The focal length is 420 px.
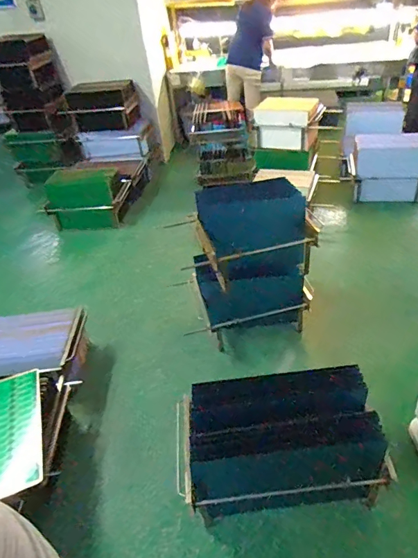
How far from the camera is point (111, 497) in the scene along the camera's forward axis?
1548 millimetres

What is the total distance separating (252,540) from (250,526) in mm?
40

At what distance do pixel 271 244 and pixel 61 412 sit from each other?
1129 millimetres

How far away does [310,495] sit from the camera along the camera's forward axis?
1342mm

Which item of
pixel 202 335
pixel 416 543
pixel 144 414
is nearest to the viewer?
pixel 416 543

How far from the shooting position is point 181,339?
6.624 ft

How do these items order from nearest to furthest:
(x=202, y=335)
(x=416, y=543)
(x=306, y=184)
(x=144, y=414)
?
(x=416, y=543), (x=144, y=414), (x=202, y=335), (x=306, y=184)

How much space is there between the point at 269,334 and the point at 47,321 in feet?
3.620

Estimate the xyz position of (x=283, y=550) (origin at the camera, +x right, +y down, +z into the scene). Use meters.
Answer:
(0.235, 0.848, 1.287)

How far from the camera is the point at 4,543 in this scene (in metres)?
0.350

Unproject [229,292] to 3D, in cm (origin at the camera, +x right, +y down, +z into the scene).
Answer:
(9.9, 6.8, 198.7)

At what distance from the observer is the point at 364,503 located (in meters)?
1.337

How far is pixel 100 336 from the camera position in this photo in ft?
7.373

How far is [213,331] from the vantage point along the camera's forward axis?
2012 mm

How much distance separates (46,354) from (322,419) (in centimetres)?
132.1

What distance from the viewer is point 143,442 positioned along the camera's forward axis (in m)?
1.733

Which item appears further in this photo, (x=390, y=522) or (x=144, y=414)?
(x=144, y=414)

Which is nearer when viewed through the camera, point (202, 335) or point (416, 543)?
point (416, 543)

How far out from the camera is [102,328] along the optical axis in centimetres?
226.3

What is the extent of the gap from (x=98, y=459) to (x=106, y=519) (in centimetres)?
26.2

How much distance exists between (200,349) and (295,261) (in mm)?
611

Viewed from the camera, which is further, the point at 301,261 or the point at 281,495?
the point at 301,261

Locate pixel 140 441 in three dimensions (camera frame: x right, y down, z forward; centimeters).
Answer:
(-28.0, 67.1, 173.9)
